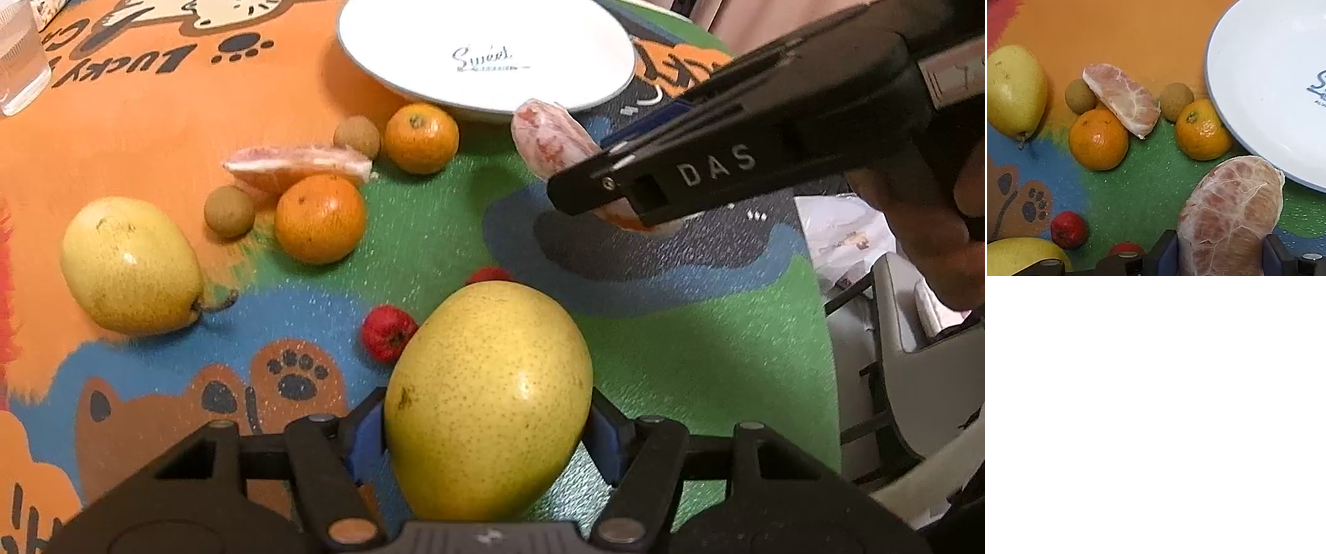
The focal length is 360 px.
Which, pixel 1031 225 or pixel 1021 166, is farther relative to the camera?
pixel 1021 166

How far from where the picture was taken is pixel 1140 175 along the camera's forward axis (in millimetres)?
252

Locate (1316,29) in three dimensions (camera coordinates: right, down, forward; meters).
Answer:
(0.130, -0.092, 0.269)

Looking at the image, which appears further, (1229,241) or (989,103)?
(989,103)

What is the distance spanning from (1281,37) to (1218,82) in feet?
0.27

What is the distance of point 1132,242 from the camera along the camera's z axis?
0.23 metres

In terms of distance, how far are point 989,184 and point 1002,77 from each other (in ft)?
0.29

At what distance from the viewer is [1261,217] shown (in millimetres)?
138

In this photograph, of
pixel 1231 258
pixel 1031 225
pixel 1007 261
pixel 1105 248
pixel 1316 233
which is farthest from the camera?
pixel 1031 225

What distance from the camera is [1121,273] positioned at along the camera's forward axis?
8.9cm

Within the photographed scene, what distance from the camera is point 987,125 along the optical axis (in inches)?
12.54

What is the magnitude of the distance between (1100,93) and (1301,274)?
0.628 feet

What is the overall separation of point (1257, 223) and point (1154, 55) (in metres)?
0.21

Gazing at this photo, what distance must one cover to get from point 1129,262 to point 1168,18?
279mm

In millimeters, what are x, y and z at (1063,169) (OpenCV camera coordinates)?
(-71, 23, 270)

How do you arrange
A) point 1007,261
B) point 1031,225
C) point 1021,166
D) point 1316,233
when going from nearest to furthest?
point 1007,261 → point 1316,233 → point 1031,225 → point 1021,166

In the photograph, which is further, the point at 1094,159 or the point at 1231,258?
the point at 1094,159

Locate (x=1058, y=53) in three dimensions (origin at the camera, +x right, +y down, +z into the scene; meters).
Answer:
(-0.099, -0.084, 0.345)

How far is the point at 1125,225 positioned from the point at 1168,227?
2.9 cm

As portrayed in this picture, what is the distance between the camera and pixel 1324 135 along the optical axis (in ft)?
0.74

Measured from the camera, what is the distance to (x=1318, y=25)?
0.27 meters

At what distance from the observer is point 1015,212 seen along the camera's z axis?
0.26 m

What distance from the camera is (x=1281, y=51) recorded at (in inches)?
10.49
